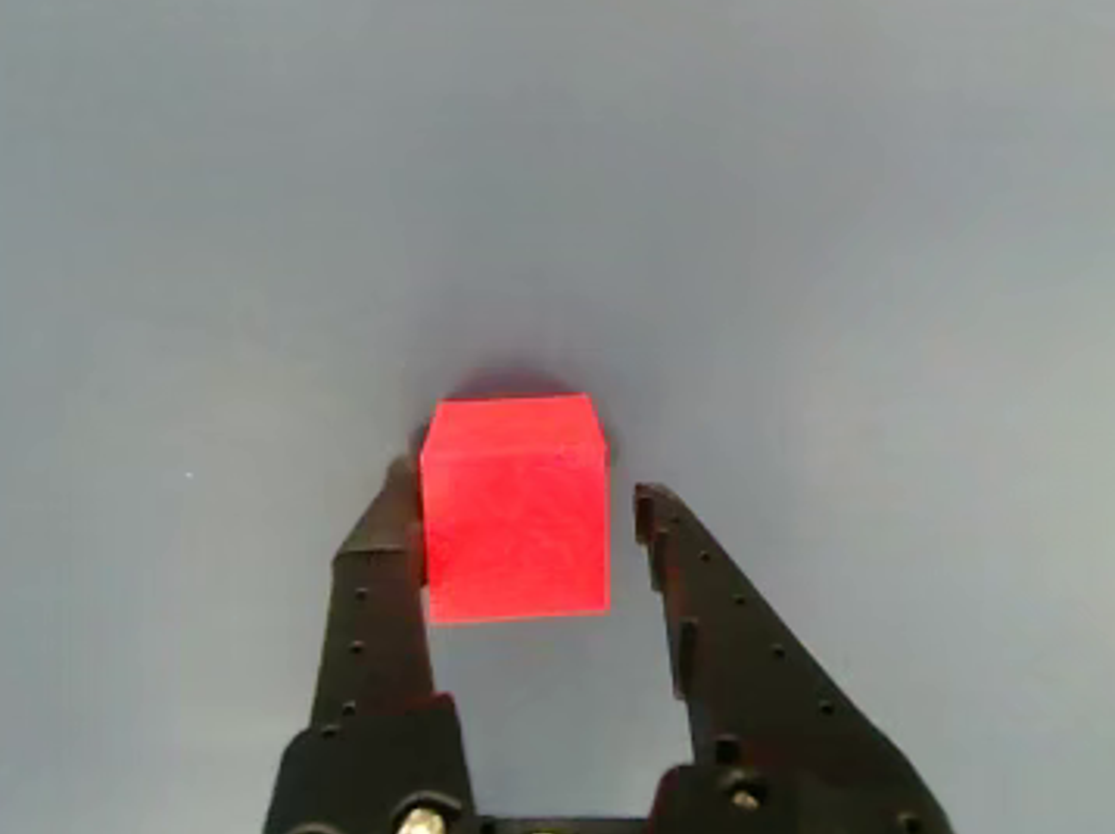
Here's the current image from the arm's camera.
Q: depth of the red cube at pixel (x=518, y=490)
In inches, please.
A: That's 5.1 in.
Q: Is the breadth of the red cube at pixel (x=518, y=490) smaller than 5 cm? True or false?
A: true
